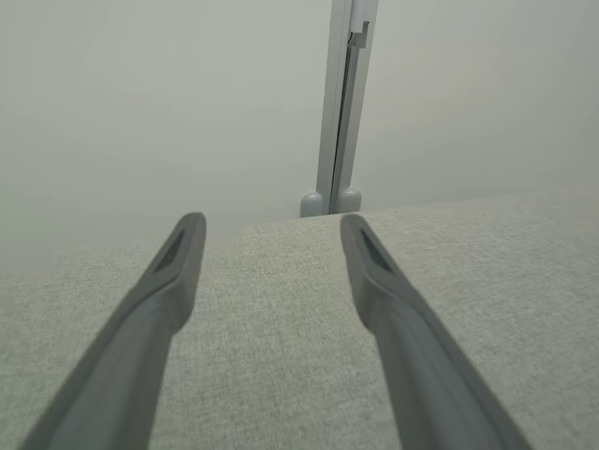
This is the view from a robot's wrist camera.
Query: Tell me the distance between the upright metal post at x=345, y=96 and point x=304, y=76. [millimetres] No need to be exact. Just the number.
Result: 79
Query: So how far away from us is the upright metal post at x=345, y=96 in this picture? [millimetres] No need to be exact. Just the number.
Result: 530
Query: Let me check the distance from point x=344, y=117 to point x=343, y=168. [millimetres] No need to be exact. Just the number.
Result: 84
